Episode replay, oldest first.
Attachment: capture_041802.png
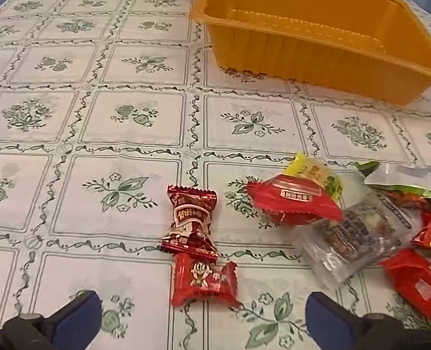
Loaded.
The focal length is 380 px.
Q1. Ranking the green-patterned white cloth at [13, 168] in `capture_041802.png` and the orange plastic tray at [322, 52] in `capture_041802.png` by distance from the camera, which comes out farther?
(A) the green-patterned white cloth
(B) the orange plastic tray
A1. B

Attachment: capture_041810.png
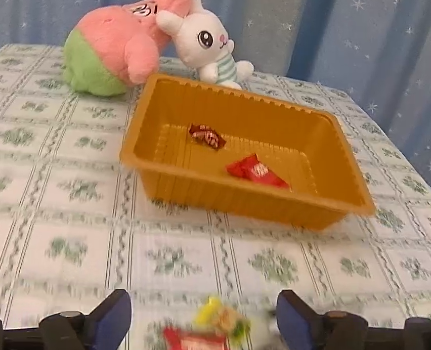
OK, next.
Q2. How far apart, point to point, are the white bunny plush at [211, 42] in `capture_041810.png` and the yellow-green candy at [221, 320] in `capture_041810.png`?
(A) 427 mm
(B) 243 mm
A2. A

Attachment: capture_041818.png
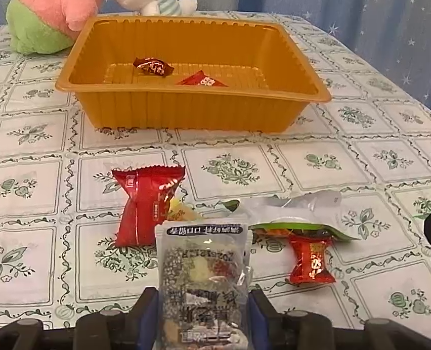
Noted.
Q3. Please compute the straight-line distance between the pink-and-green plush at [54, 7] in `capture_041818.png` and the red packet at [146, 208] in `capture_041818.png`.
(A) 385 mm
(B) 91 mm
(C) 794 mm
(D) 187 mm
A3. A

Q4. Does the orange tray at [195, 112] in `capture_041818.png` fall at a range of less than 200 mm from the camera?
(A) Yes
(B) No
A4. B

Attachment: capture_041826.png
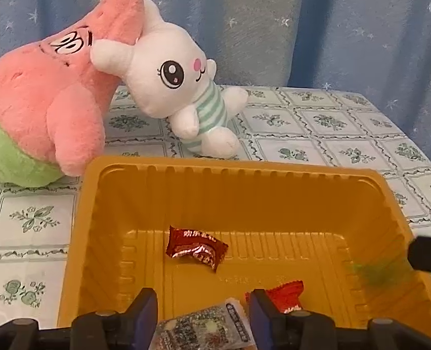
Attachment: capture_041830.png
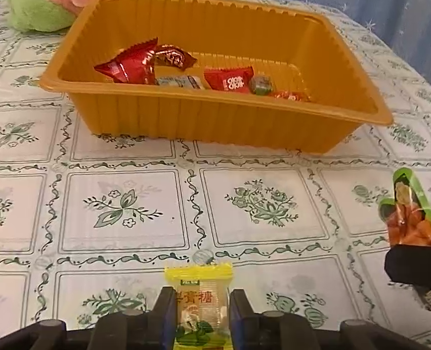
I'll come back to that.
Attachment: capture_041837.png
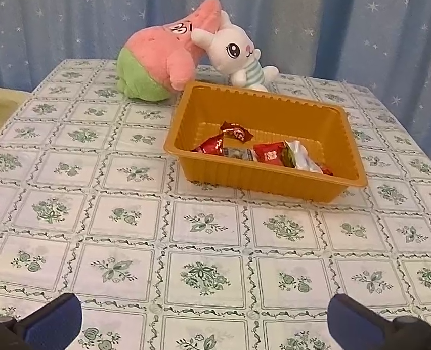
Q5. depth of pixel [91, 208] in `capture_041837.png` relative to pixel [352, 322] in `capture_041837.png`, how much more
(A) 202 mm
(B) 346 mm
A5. B

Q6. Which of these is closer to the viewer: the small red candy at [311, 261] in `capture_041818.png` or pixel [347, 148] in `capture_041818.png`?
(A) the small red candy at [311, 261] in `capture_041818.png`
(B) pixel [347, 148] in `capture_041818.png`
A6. A

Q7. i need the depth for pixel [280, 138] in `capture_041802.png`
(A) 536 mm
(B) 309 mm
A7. B

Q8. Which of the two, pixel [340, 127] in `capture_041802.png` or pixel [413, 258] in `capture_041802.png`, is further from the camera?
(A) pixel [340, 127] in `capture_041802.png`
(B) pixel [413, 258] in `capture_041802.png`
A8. A

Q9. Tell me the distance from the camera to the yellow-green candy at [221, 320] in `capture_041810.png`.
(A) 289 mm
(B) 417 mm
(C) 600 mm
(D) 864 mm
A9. A

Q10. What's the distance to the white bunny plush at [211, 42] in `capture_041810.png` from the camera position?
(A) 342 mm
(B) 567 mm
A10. B

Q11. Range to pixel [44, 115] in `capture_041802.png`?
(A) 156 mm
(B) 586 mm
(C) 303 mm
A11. C

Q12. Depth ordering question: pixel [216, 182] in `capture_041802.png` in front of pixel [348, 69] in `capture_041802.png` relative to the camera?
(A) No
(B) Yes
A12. B

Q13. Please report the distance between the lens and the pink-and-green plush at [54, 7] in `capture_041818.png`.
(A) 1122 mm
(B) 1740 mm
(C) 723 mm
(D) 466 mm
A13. D

